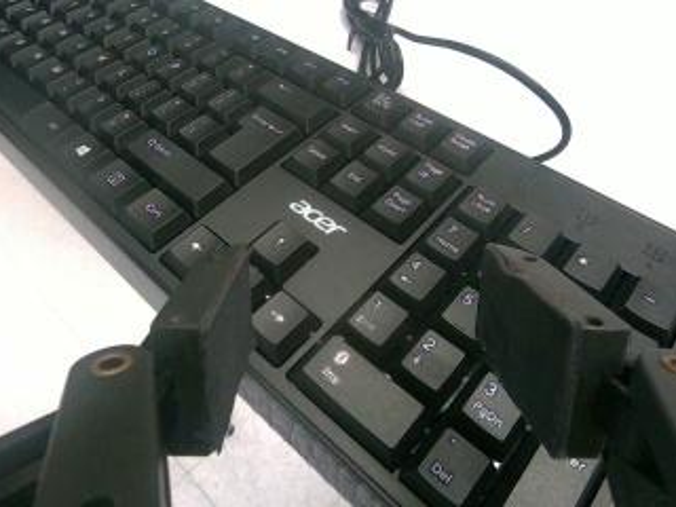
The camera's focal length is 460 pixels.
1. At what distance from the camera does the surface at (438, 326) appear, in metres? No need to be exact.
0.13 m
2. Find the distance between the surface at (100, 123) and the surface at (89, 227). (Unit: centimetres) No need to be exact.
5 cm
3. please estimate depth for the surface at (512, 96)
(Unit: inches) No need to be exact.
9 in
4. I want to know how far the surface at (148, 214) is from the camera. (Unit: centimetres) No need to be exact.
16 cm
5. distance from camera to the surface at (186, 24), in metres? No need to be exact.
0.24 m
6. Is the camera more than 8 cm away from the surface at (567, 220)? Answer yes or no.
yes
